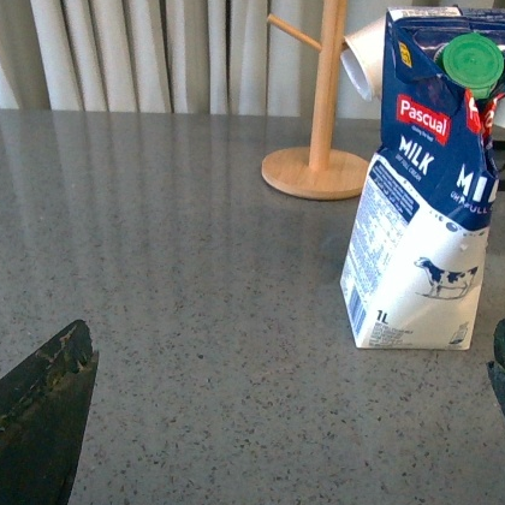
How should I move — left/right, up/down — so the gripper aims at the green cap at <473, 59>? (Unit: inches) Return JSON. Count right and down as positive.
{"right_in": 4.1, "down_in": -0.9}
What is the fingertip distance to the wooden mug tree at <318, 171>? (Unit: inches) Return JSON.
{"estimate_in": 17.3}
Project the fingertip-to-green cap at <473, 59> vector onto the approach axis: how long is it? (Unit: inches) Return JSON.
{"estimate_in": 6.5}
